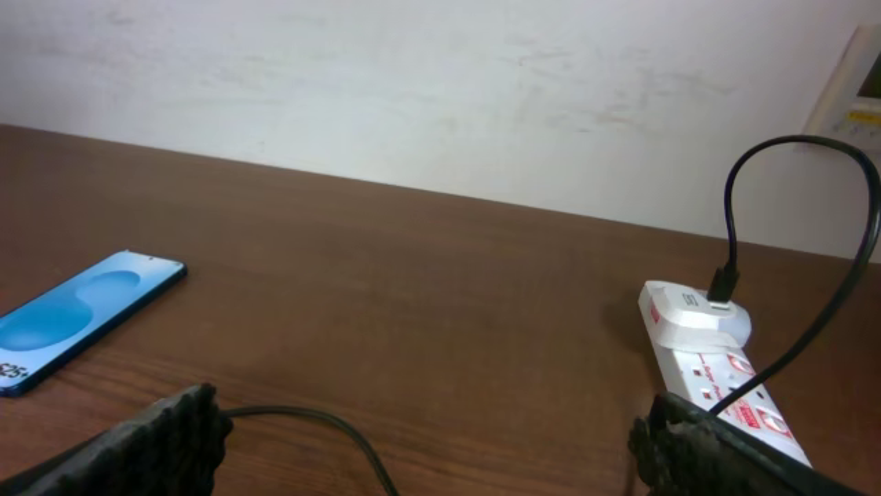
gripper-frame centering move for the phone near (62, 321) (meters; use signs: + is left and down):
0.279, 0.116
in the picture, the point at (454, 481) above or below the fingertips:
below
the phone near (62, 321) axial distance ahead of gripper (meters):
0.202
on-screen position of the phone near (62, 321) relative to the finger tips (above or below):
above
